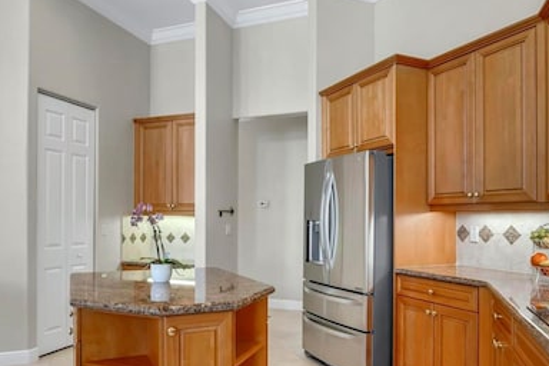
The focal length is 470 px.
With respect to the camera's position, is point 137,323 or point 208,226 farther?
point 208,226

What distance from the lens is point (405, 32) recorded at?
172 inches

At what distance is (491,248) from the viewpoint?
3387mm

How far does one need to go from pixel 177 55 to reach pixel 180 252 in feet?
7.62

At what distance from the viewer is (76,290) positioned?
6.88 ft

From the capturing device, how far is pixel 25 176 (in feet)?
12.4

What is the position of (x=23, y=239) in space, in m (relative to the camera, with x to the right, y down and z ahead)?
(-2.10, 0.47, 3.74)

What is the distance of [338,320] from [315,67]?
7.42 feet

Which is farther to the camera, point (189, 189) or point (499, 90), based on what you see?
point (189, 189)

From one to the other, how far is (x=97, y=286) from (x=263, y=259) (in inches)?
156

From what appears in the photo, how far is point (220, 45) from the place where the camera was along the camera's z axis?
5.03 meters

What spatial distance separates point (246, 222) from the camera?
6.18m

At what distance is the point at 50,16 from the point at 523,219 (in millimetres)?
4132

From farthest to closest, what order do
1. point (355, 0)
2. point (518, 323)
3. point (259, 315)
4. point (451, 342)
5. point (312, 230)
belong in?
point (355, 0), point (312, 230), point (451, 342), point (259, 315), point (518, 323)

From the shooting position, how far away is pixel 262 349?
236cm

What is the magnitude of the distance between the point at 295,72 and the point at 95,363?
12.6 feet

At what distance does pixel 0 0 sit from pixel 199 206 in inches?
94.4

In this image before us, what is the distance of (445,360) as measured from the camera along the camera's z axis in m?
2.96

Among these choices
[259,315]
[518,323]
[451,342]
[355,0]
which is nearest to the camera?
[518,323]

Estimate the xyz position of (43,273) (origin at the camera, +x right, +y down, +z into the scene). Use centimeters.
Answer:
(-208, 81, 400)

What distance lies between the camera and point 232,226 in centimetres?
507

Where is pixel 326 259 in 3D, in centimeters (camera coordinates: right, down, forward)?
(40, 60, 364)

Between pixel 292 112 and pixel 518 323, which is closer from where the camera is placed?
pixel 518 323
